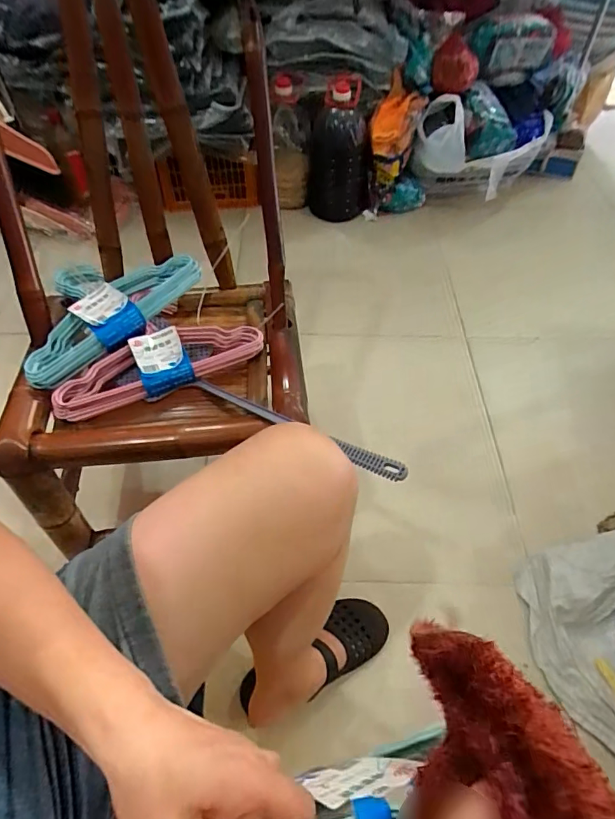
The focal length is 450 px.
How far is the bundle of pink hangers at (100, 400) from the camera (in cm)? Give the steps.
Endpoints: (51, 405), (260, 330)
Physical size: about 31.3 cm
Size in pixels = sqrt((260 - 51)^2 + (405 - 330)^2) = 222 px
Depth = focal length * physical size / size in pixels = 450 * 31.3 / 222 = 63.4 cm
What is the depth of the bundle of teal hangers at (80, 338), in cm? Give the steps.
Endpoints: (24, 377), (190, 257)
Physical size: about 30.6 cm
Size in pixels = sqrt((190 - 24)^2 + (377 - 257)^2) = 205 px
Depth = focal length * physical size / size in pixels = 450 * 30.6 / 205 = 67.2 cm
